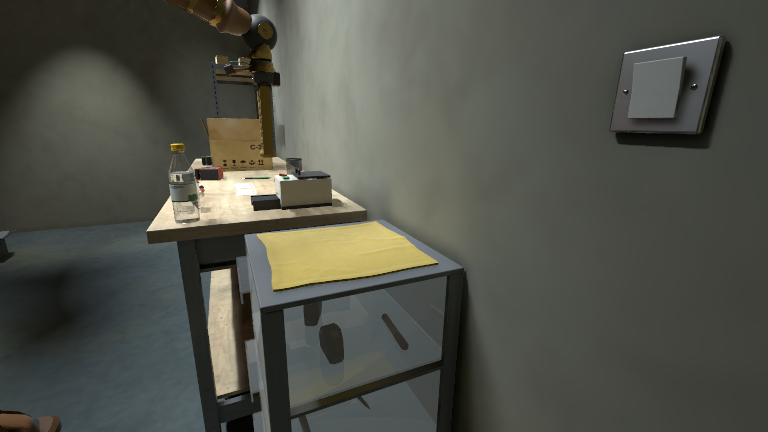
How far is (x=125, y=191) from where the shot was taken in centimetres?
388.4

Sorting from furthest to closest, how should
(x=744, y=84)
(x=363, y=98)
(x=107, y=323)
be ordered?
(x=107, y=323)
(x=363, y=98)
(x=744, y=84)

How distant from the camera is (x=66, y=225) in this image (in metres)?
3.732

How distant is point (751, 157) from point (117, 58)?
15.806 feet

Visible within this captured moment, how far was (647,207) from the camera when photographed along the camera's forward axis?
0.375 m

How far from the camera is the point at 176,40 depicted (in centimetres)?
374.9

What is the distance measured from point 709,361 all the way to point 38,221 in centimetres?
519.7

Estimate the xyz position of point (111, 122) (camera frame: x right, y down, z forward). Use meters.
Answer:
(-2.966, -1.018, 3.682)

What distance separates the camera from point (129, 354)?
68.19 inches

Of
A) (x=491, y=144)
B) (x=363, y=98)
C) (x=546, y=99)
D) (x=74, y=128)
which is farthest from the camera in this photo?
(x=74, y=128)

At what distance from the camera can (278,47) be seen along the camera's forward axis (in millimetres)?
2371

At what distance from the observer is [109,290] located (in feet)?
7.816

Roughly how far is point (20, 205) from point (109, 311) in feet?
8.556

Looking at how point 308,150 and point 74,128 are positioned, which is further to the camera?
point 74,128

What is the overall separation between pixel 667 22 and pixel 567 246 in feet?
0.891

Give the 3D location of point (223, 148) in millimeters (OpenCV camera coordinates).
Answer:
(-914, -384, 1925)

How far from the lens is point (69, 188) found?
3.667m

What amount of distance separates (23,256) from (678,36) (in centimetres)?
434.9

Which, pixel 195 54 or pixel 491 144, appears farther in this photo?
pixel 195 54

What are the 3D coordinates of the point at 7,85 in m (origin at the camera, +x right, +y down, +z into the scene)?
(-3.652, -1.266, 3.282)

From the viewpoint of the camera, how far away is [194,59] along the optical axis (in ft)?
12.662

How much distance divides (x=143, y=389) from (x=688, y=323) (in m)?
1.924

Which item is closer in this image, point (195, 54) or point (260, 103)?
point (260, 103)
